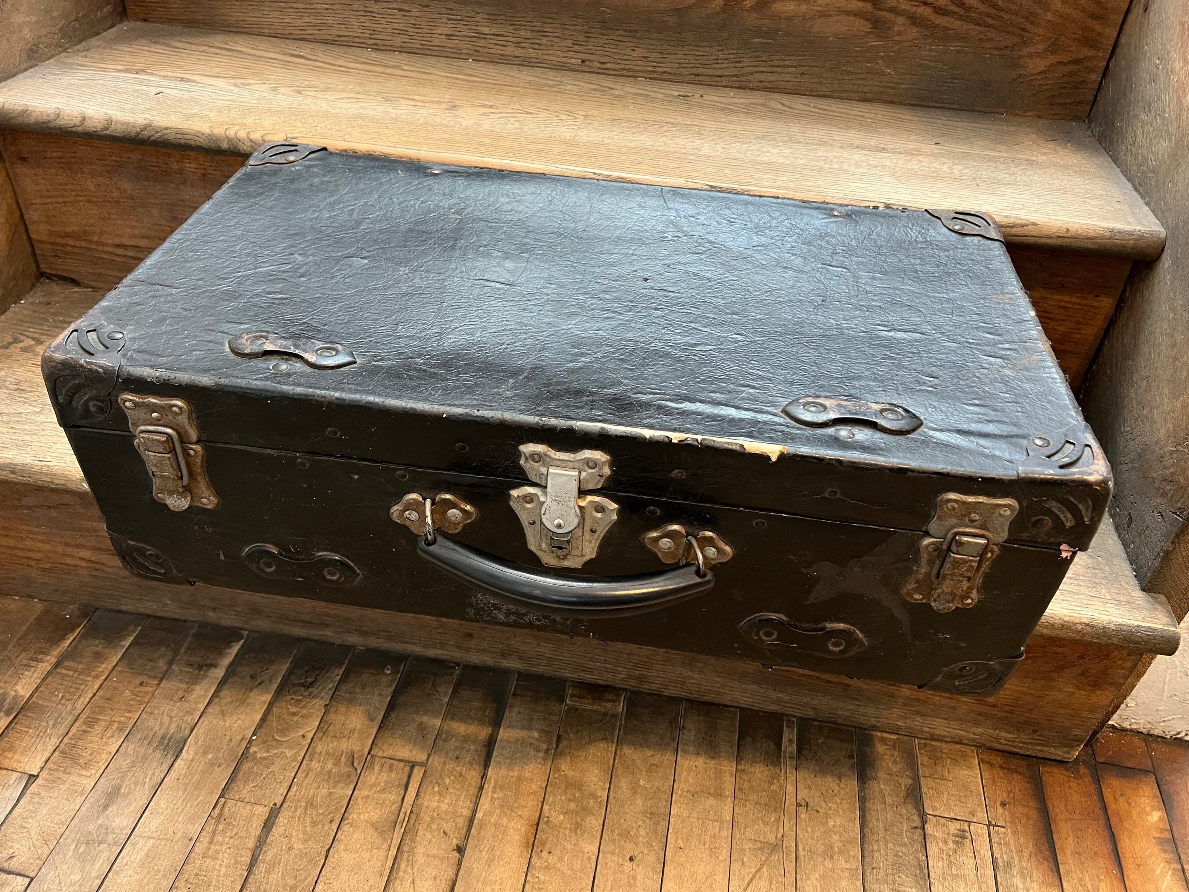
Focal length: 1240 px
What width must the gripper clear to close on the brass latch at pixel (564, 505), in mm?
67 millimeters

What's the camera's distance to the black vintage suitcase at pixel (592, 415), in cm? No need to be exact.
70 centimeters

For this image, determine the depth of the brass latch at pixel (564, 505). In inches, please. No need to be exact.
28 inches

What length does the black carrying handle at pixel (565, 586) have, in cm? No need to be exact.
17 centimeters

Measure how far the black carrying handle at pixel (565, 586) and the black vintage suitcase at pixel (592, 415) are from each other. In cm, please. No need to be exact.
10 centimeters

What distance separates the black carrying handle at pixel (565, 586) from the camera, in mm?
722 millimeters

